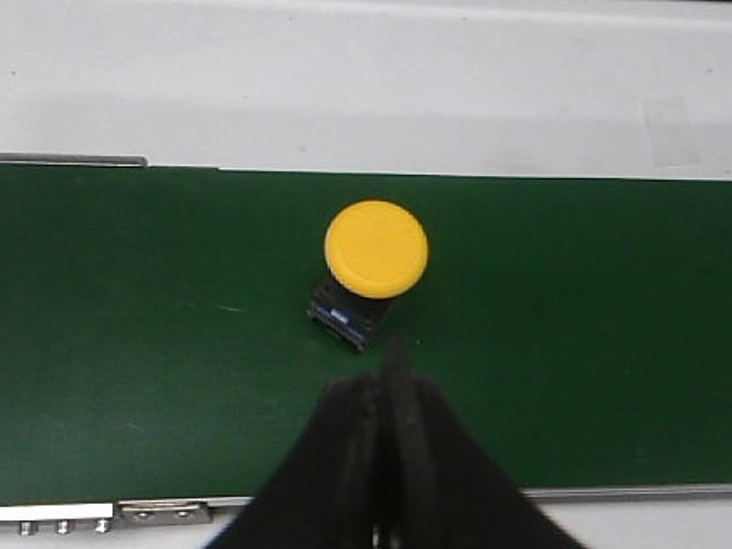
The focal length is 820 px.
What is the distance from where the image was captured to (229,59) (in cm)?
48.1

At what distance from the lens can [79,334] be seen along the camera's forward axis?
35.0 cm

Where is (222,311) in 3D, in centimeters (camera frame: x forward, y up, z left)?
(36.1, -1.6, 6.3)

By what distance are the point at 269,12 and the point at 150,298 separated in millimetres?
220

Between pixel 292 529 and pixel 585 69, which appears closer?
pixel 292 529

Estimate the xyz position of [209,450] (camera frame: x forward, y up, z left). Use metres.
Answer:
(0.340, -0.072, 0.064)

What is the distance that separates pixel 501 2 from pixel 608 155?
0.122 meters

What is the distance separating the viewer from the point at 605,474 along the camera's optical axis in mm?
357

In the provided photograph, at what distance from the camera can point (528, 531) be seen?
7.4 cm

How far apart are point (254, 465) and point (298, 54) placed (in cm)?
25.6

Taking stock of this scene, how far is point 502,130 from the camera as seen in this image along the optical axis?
0.489 metres

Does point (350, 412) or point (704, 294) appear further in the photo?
point (704, 294)

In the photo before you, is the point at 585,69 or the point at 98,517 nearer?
the point at 98,517

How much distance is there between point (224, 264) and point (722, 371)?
0.232 meters

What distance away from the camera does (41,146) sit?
0.447 metres

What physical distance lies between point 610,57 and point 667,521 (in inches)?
10.94

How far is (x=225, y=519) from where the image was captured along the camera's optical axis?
396 millimetres

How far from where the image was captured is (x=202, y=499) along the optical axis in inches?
13.13

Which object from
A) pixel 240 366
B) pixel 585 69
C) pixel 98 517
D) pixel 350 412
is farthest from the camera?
pixel 585 69

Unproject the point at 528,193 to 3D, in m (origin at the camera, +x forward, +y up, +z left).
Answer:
(0.399, 0.039, -0.079)

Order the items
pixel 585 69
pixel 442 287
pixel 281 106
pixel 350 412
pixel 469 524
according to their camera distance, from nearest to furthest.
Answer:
pixel 469 524
pixel 350 412
pixel 442 287
pixel 281 106
pixel 585 69

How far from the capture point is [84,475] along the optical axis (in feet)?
1.086

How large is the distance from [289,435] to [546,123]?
25.9 centimetres
